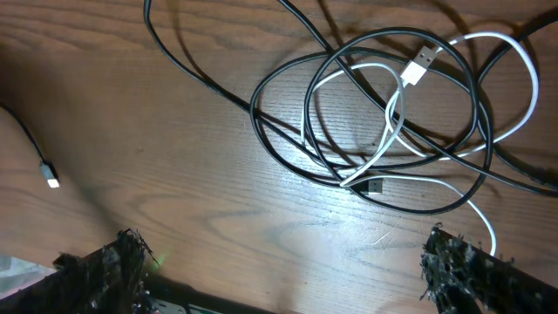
Seen from the camera, the spot at (501, 185) lies at a depth of 9.5 inches.
Ranking the spot at (84, 133) and the spot at (418, 54) by depth, the farther comes out as the spot at (84, 133).
The spot at (506, 112) lies at a distance from the spot at (348, 17) of about 5.5 inches.
In this photo, of the spot at (281, 156) and the spot at (348, 17), the one closer to the camera is the spot at (348, 17).
The real-world distance between the spot at (84, 133) and the spot at (418, 54) is approximately 15.4 inches.
The range from the camera to the spot at (359, 58) is 8.9 inches.
Seen from the camera, the spot at (506, 112) lies at a depth of 8.4 inches.
The distance from the spot at (359, 58) to the spot at (281, 156) is 4.7 inches.
